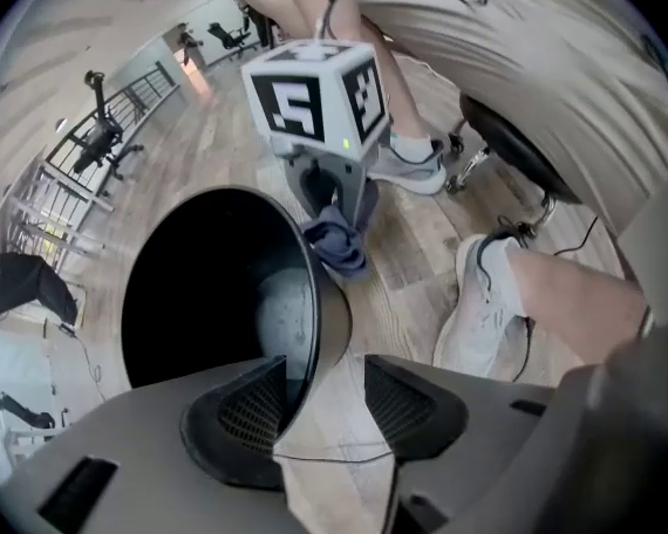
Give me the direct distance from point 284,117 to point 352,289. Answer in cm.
29 cm
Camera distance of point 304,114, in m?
0.09 m
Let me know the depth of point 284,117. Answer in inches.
4 in
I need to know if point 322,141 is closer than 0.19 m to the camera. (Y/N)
Y
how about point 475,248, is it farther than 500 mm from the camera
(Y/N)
N
